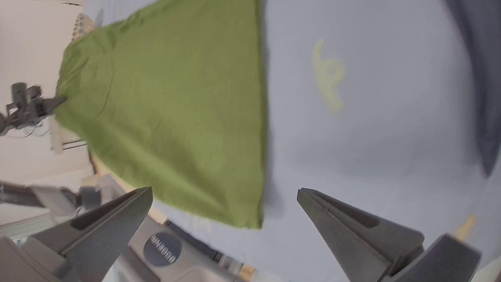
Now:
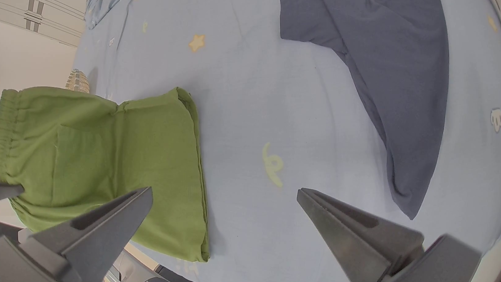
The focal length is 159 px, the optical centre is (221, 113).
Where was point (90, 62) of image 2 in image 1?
[96, 7]
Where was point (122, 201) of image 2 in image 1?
on the gripper
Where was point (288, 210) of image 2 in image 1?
[349, 145]
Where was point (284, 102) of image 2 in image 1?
out of view
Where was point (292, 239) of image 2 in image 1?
[346, 191]
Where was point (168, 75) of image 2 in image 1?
out of view
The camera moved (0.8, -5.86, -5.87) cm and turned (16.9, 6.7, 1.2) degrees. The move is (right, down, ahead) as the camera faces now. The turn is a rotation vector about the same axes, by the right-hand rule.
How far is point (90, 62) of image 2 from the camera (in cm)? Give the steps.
Match in image 1: (96, 7)
Lens distortion: too large to triangulate
Depth by eye ≈ 60.1 cm
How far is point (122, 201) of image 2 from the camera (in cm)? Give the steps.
Match in image 1: it moves with the camera, so can't triangulate
Depth by eye ≈ 6.7 cm
